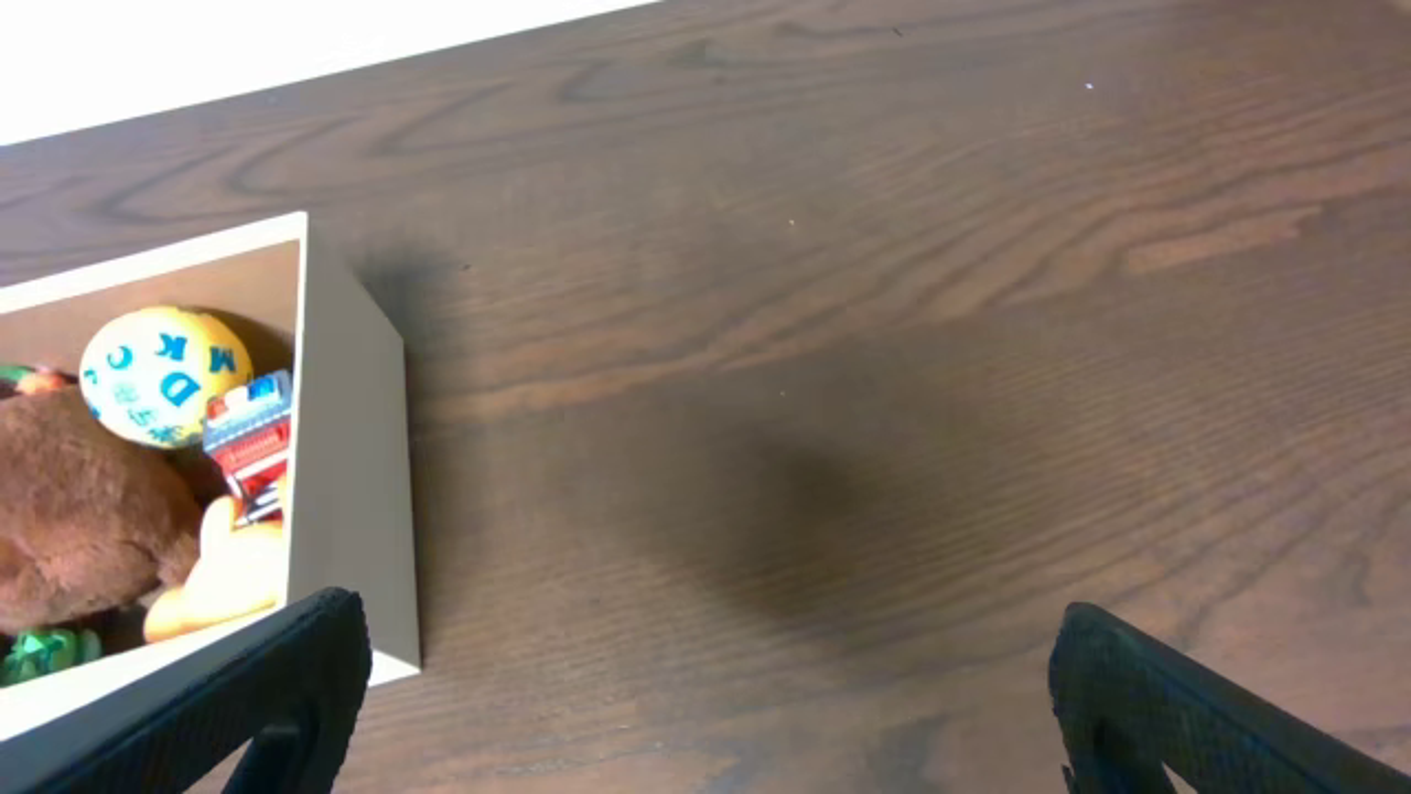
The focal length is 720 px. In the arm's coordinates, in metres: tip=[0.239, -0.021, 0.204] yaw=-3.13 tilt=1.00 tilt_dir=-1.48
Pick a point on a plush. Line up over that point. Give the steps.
Plush: pixel (100, 510)
Going straight down, the gripper lands at: (769, 781)
Error right in the image ≈ -0.261 m
Error up in the image ≈ 0.090 m
Image right, in the arm's axes = (cos(yaw), sin(yaw)) = (cos(-3.13), sin(-3.13)) = (-1.000, -0.012)
Image up, in the arm's axes = (-sin(yaw), cos(yaw)) = (0.012, -1.000)
Move = error right × image right + error up × image up = -0.261 × (-1.000, -0.012) + 0.090 × (0.012, -1.000) = (0.262, -0.087) m
Target = tip + move = (0.239, -0.021) + (0.262, -0.087) = (0.501, -0.108) m
Distance to move = √(0.262² + (-0.087)²) = 0.276 m
Lined up to begin with (within 0.02 m)? 0.276 ≥ 0.02, so no
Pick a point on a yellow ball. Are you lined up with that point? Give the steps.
Yellow ball: pixel (164, 356)
Going straight down, the gripper lands at: (769, 781)
Error right in the image ≈ -0.244 m
Error up in the image ≈ 0.150 m
Image right, in the arm's axes = (cos(yaw), sin(yaw)) = (cos(-3.13), sin(-3.13)) = (-1.000, -0.012)
Image up, in the arm's axes = (-sin(yaw), cos(yaw)) = (0.012, -1.000)
Move = error right × image right + error up × image up = -0.244 × (-1.000, -0.012) + 0.150 × (0.012, -1.000) = (0.246, -0.147) m
Target = tip + move = (0.239, -0.021) + (0.246, -0.147) = (0.485, -0.168) m
Distance to move = √(0.246² + (-0.147)²) = 0.287 m
Lined up (within 0.02 m)? 0.287 ≥ 0.02, so no
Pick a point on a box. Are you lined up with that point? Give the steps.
Box: pixel (256, 274)
Going straight down, the gripper lands at: (769, 781)
Error right in the image ≈ -0.226 m
Error up in the image ≈ 0.202 m
Image right, in the arm's axes = (cos(yaw), sin(yaw)) = (cos(-3.13), sin(-3.13)) = (-1.000, -0.012)
Image up, in the arm's axes = (-sin(yaw), cos(yaw)) = (0.012, -1.000)
Move = error right × image right + error up × image up = -0.226 × (-1.000, -0.012) + 0.202 × (0.012, -1.000) = (0.228, -0.199) m
Target = tip + move = (0.239, -0.021) + (0.228, -0.199) = (0.467, -0.220) m
Distance to move = √(0.228² + (-0.199)²) = 0.303 m
Lined up (within 0.02 m)? 0.303 ≥ 0.02, so no
